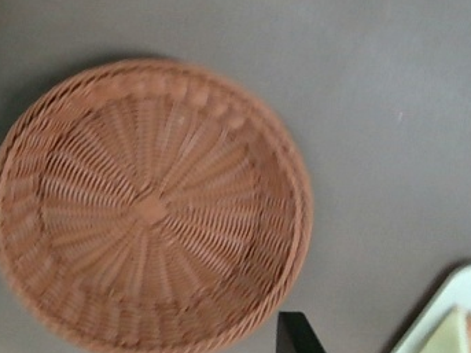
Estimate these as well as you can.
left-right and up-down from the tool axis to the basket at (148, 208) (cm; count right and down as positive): -0.1, 6.4
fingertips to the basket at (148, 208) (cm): 35.6
